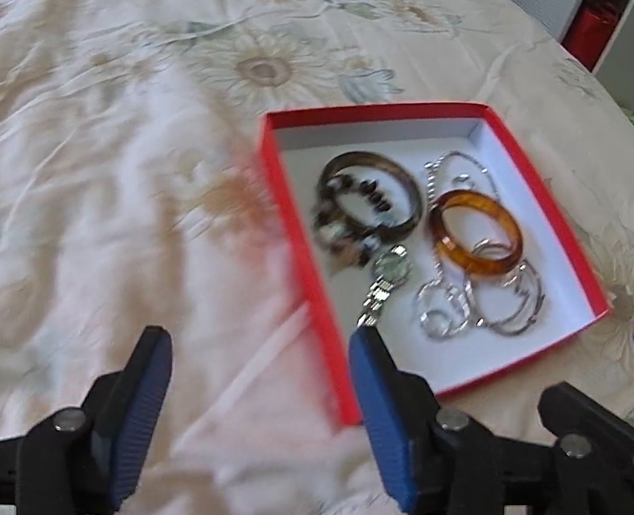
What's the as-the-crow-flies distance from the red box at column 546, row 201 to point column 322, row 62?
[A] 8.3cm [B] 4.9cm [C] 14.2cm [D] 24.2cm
[D] 24.2cm
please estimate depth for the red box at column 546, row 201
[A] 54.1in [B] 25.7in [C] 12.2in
[C] 12.2in
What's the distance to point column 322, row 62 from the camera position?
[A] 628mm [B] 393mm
[B] 393mm
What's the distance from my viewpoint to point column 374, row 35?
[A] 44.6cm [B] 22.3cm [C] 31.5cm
[A] 44.6cm
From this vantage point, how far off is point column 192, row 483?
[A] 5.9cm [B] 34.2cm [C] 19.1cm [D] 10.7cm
[C] 19.1cm
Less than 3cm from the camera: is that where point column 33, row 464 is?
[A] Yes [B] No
[B] No
